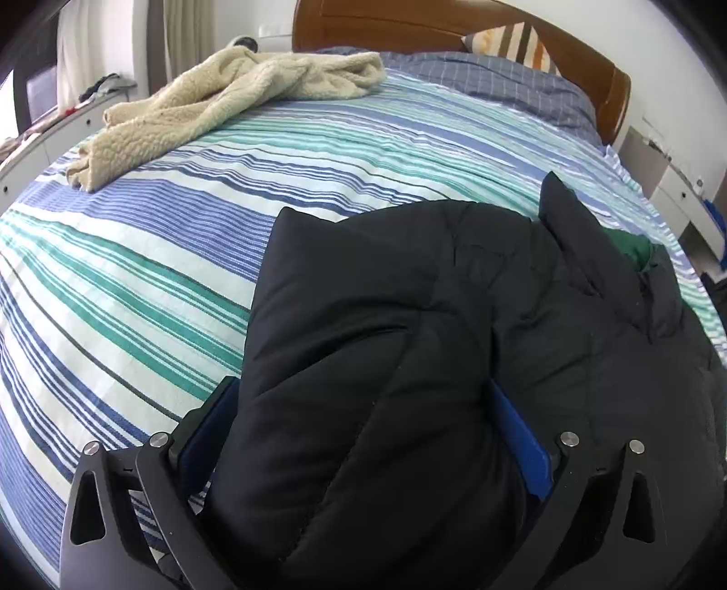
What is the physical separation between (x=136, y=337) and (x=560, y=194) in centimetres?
28.3

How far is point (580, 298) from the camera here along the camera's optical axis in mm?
126

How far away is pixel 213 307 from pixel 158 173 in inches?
6.59

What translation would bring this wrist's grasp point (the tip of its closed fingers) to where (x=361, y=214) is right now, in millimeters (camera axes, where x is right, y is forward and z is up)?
(0, 23, 84)

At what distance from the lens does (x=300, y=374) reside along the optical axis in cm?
8.3

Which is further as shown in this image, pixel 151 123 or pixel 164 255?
pixel 151 123

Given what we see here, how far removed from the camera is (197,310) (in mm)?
109

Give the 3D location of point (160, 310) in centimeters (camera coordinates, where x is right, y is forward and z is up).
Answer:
(-9.2, 10.5, -0.4)

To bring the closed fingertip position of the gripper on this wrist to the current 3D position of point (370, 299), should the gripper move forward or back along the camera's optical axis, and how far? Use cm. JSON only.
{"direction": "back", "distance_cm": 2.8}

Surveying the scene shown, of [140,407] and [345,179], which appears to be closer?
[140,407]

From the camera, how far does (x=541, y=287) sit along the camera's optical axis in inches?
5.08

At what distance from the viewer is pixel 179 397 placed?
0.284 feet

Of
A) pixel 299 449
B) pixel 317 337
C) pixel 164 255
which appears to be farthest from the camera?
pixel 164 255

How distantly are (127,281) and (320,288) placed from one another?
108 millimetres

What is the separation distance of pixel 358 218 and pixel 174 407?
13.0 centimetres

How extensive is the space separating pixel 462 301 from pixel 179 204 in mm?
180

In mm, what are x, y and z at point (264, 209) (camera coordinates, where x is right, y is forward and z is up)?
(-59, 158, 56)

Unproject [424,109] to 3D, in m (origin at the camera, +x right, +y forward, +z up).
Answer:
(0.122, 0.444, 0.376)

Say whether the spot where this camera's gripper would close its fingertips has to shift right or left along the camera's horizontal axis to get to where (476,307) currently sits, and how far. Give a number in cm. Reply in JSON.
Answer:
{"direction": "right", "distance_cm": 4.9}

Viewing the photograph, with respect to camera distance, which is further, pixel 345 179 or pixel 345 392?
pixel 345 179

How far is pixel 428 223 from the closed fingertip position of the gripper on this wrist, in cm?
8.9

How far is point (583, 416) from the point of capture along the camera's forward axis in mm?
88

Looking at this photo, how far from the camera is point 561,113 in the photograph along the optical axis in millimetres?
708

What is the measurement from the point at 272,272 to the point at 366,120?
12.29 inches

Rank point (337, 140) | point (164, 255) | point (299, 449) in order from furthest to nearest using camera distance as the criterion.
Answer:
1. point (337, 140)
2. point (164, 255)
3. point (299, 449)

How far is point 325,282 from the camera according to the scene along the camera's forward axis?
0.104 m

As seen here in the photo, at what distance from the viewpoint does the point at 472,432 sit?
0.262 ft
